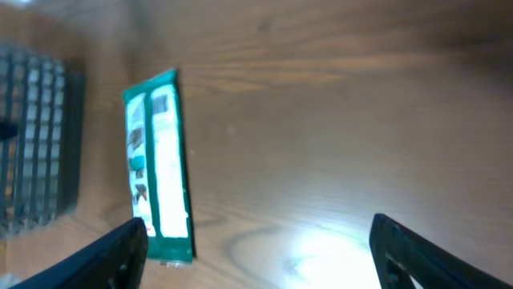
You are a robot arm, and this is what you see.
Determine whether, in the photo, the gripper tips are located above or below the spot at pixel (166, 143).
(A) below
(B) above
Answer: (A) below
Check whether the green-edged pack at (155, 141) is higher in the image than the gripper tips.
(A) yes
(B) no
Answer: (A) yes
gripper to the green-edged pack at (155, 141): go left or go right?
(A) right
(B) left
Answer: (B) left
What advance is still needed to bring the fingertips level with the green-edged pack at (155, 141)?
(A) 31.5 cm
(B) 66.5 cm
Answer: (A) 31.5 cm
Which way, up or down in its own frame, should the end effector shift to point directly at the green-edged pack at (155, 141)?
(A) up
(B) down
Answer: (B) down
